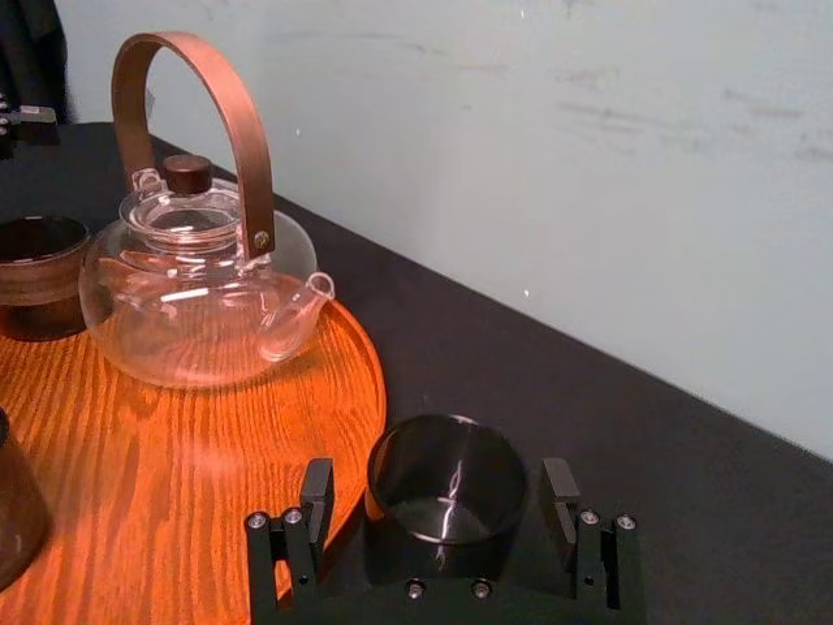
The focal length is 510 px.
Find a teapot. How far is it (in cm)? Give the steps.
Location: (203, 292)
Edge pixels: (112, 84), (243, 379)
Apparent span = sqrt((243 - 112)**2 + (379 - 84)**2) = 323 px
Real span ~ 18.6 cm
Distance from the camera = focal length * real span / apparent span = 510 * 18.6 / 323 = 29.4 cm
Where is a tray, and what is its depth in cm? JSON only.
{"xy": [151, 474], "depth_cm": 25.8}
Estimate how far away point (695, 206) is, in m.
0.33
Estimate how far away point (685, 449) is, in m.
0.31
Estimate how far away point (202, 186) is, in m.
0.29
